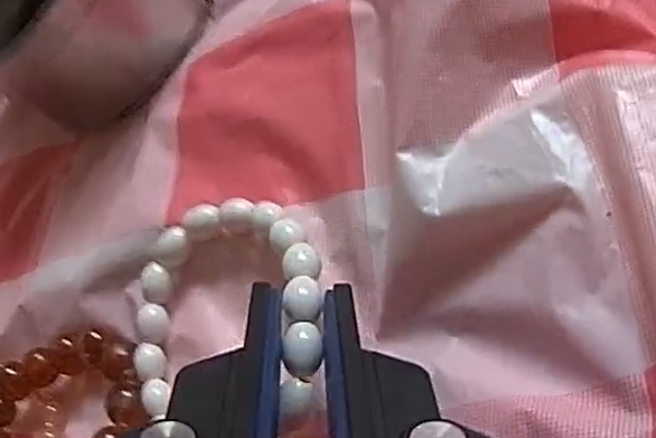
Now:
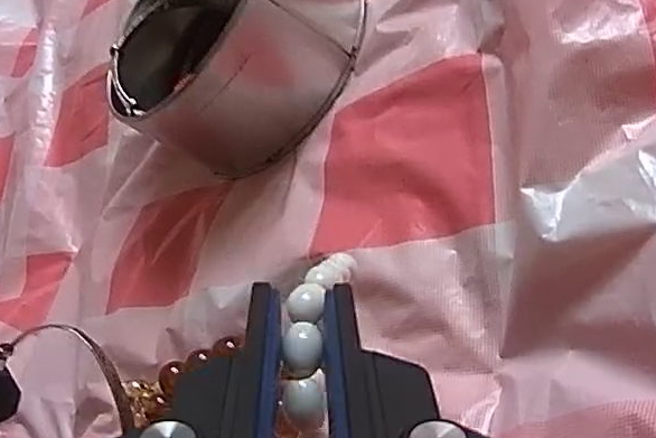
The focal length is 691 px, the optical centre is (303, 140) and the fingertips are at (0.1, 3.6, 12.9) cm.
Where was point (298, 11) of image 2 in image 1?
out of view
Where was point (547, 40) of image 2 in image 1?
out of view
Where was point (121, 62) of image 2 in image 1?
out of view
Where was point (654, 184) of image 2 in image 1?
[550, 149]
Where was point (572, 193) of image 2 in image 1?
[456, 158]
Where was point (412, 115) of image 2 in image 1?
[272, 67]
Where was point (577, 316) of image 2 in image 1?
[462, 298]
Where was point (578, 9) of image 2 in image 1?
out of view
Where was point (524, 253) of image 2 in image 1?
[400, 226]
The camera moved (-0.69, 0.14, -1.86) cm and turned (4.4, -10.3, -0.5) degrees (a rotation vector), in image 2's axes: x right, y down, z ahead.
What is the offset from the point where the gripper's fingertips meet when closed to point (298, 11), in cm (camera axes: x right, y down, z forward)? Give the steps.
Match in image 1: out of view, so can't triangulate
Depth ≈ 22.7 cm
Right of the camera = (x - centre x) · depth / focal length = (298 - 303) · 22.7 / 691 = -0.2 cm
Down from the camera = (y - centre y) · depth / focal length = (11 - 140) · 22.7 / 691 = -4.2 cm
Offset = (right, down, depth) - fingertips = (-0.2, -4.2, 22.7) - (0.1, 3.6, 12.9) = (-0.3, -7.8, 9.8) cm
Would the fingertips close on that exact spot? no
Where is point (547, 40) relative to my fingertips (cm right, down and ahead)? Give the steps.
Match in image 1: out of view, so can't triangulate
Depth ≈ 15.6 cm
Right of the camera ≈ 5.8 cm
Down from the camera ≈ -2.4 cm
Offset = (right, down, depth) - fingertips = (5.8, -2.4, 15.6) - (0.1, 3.6, 12.9) = (5.7, -6.0, 2.7) cm
Would the fingertips close on that exact spot? no
